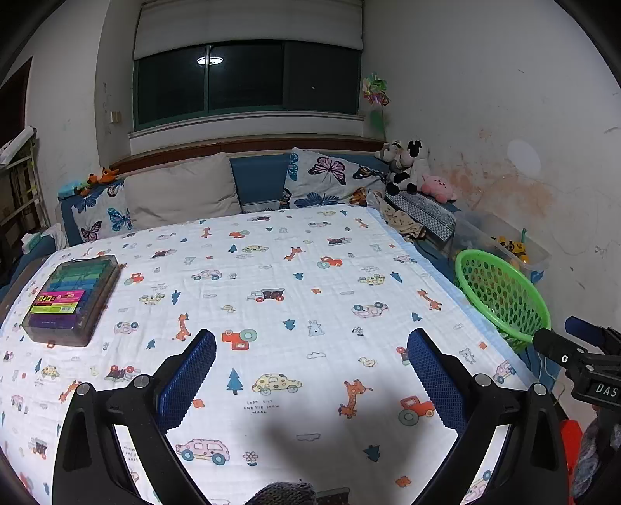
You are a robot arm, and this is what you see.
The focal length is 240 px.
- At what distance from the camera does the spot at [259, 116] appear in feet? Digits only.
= 5.4
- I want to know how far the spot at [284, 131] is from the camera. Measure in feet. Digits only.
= 5.8
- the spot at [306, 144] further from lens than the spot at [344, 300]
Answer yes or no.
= yes
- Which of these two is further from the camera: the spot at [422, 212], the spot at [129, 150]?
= spot at [129, 150]
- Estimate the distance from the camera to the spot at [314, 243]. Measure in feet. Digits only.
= 1.6
